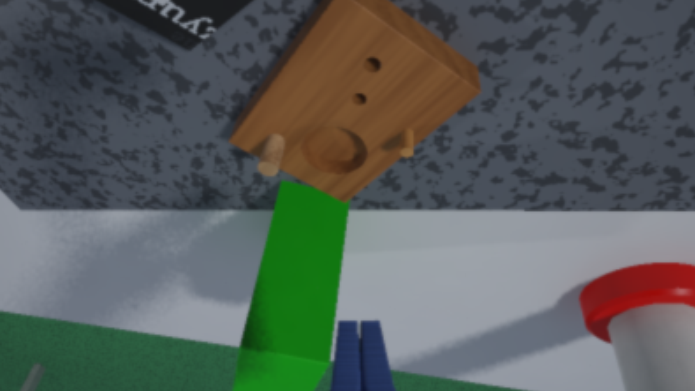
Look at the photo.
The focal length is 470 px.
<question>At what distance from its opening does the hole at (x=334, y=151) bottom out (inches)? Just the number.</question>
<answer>0.4</answer>
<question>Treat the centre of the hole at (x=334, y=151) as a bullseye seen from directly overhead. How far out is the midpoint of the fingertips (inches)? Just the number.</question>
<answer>1.8</answer>
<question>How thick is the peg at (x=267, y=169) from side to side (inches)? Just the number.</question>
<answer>0.4</answer>
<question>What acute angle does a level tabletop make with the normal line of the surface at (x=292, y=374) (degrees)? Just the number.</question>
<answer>90</answer>
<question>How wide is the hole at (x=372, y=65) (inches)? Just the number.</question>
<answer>0.3</answer>
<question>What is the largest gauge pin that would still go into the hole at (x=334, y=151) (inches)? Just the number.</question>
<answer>1.4</answer>
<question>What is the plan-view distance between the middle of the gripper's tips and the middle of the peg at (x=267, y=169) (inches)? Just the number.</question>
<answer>2.5</answer>
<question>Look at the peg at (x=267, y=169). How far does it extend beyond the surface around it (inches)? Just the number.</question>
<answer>0.8</answer>
